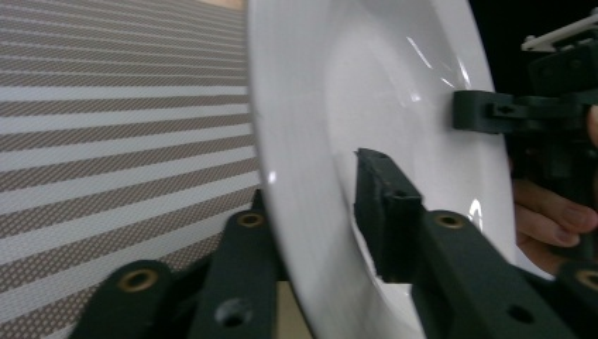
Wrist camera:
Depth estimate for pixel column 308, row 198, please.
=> 0.074 meters
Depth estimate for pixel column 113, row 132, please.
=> 0.187 meters
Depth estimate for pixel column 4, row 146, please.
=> 0.149 meters
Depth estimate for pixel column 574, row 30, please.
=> 0.209 meters
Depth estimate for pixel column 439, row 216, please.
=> 0.076 meters
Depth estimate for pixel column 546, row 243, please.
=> 0.217 meters
